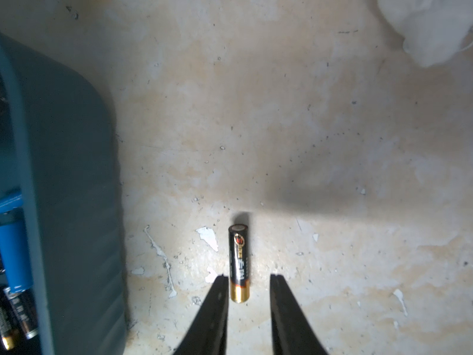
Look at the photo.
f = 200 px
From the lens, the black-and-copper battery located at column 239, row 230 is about 13.3 cm away.
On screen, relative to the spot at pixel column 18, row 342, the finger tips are higher.
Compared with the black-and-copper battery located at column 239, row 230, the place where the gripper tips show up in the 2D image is lower.
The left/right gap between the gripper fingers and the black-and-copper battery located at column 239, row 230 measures 0.5 cm left.
